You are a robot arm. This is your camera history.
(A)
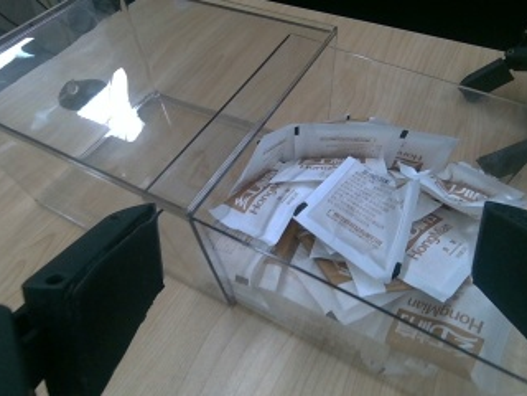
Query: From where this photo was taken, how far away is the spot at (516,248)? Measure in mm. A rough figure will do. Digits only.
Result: 79
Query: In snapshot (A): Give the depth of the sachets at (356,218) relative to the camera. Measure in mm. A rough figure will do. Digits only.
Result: 181
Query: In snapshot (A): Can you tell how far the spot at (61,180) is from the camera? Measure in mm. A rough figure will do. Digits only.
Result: 199
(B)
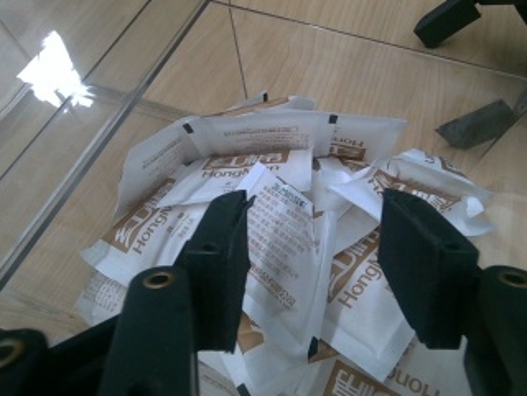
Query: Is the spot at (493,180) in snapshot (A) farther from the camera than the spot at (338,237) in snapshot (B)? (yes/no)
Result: Yes
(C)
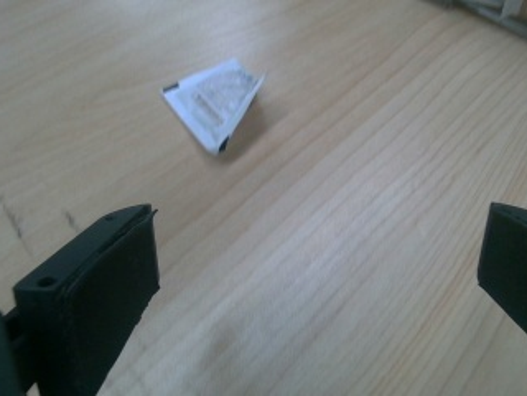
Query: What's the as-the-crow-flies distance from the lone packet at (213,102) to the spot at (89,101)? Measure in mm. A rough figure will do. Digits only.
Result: 77
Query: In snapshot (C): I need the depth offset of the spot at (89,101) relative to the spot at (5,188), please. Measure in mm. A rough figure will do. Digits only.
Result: 30
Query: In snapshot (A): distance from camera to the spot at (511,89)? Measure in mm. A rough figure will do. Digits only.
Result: 332
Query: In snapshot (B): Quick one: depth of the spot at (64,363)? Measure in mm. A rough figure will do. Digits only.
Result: 61
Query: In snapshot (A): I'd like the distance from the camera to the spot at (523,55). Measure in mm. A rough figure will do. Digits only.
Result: 285
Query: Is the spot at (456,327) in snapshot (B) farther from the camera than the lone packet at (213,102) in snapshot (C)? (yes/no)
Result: No
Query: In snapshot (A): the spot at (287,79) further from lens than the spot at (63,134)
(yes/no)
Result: No
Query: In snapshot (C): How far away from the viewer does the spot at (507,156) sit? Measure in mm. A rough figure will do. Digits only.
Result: 173
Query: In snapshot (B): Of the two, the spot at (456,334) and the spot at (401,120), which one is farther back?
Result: spot at (401,120)
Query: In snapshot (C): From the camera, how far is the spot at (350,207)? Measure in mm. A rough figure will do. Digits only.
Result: 163
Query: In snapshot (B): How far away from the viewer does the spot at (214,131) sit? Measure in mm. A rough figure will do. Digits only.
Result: 167
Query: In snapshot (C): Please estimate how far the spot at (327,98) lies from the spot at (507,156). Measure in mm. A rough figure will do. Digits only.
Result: 97
